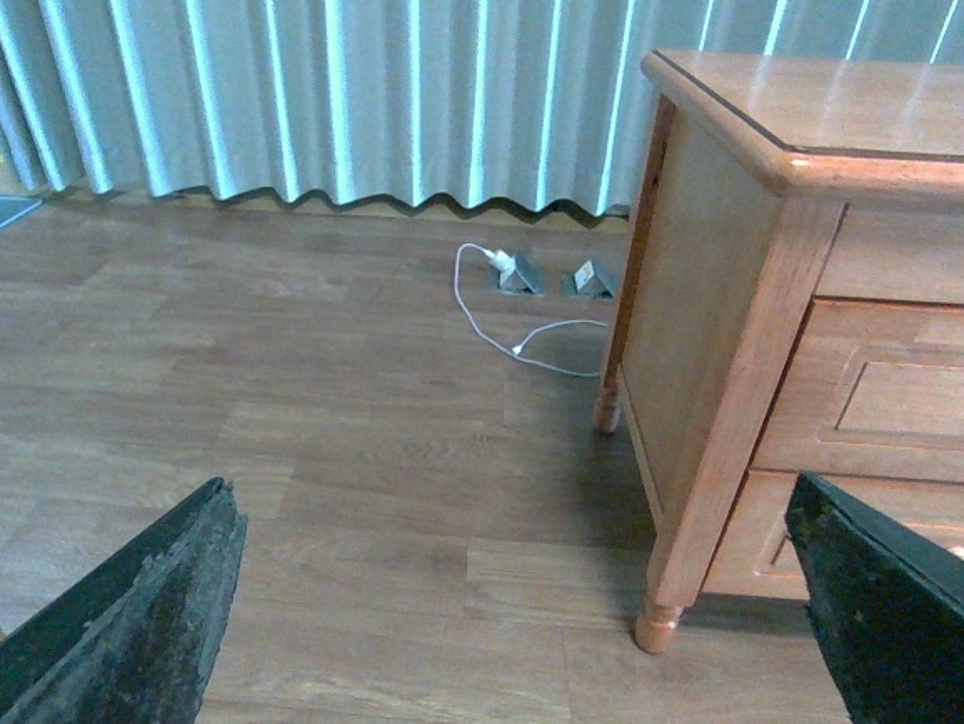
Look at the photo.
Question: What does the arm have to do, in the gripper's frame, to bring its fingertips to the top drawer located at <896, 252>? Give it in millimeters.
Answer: right 274 millimeters, down 75 millimeters, forward 314 millimeters

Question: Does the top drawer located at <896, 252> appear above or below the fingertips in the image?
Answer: above

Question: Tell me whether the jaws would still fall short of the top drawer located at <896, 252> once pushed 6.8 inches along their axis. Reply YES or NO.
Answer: YES

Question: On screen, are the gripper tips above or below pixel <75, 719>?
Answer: above

